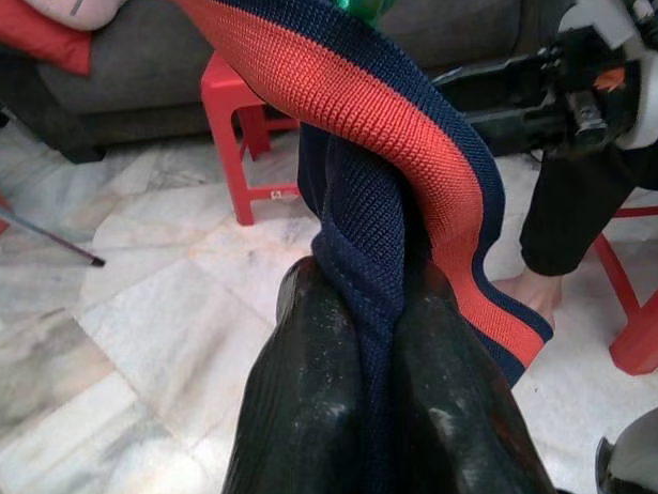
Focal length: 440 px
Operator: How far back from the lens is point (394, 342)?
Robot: Approx. 0.065 m
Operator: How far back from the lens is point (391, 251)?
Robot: Approx. 0.070 m
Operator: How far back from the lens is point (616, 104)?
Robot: Approx. 0.182 m
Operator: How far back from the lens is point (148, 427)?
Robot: Approx. 0.914 m
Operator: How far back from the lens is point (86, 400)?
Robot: Approx. 0.973 m
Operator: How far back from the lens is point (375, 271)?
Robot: Approx. 0.067 m
